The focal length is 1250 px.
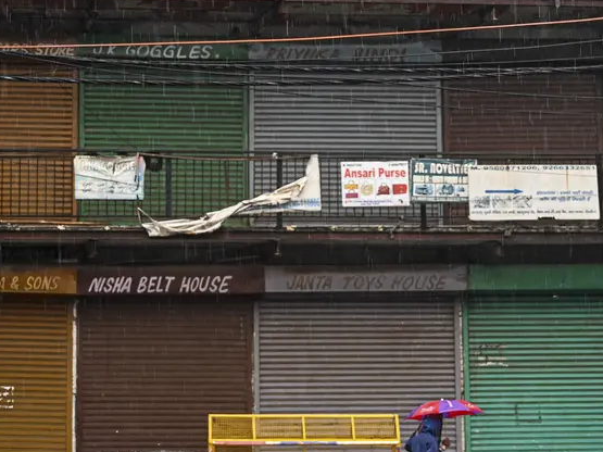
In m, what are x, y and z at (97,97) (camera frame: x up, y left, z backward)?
(1.96, 3.11, -18.96)

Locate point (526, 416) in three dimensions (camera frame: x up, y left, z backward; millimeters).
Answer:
(-2860, -3357, -19061)

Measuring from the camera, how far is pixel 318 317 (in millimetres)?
18809

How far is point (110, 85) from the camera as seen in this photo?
1894cm

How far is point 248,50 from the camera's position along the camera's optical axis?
63.2 ft

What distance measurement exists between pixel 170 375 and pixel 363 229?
3589 millimetres

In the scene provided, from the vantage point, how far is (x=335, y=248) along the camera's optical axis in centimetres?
1840

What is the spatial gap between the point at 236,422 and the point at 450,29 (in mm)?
6652

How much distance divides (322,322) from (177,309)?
217 cm

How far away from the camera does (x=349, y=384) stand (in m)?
18.8

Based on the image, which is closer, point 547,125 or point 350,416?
point 350,416

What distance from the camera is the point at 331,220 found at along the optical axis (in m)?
19.0

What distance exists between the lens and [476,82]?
19.7 meters

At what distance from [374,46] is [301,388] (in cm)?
536

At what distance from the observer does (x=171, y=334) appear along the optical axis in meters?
18.6

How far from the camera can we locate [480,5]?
61.3ft

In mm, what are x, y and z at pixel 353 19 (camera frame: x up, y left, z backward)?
(3145, -784, -19215)

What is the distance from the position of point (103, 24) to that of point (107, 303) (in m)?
4.22

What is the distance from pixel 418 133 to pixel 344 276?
8.83 feet
